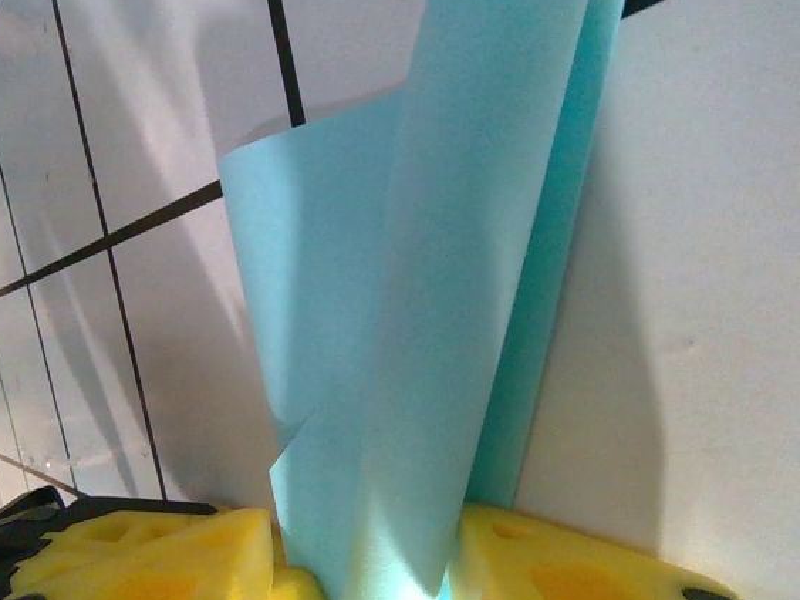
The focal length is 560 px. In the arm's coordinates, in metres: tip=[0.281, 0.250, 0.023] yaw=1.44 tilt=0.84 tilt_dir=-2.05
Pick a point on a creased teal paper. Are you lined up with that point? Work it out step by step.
Creased teal paper: at (363, 191)
Where the gripper would land, going straight down: (357, 535)
Error right in the image ≈ -0.004 m
Error up in the image ≈ 0.056 m
Image right, in the arm's axes = (cos(yaw), sin(yaw)) = (cos(1.44), sin(1.44)) = (0.130, 0.991)
Image up, in the arm's axes = (-sin(yaw), cos(yaw)) = (-0.991, 0.130)
Move = error right × image right + error up × image up = -0.004 × (0.130, 0.991) + 0.056 × (-0.991, 0.130) = (-0.056, 0.003) m
Target = tip + move = (0.281, 0.250) + (-0.056, 0.003) = (0.225, 0.253) m
Distance to move = √((-0.056)² + 0.003²) = 0.056 m
Lined up (within 0.02 m)? 0.056 ≥ 0.02, so no
